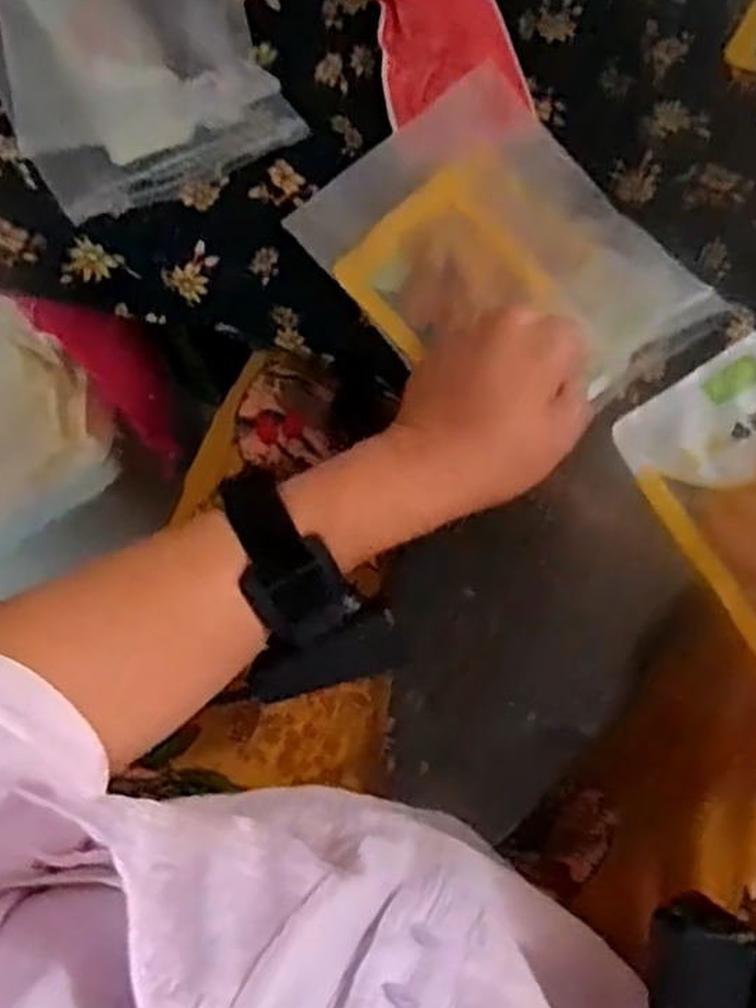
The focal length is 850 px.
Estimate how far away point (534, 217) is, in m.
0.42
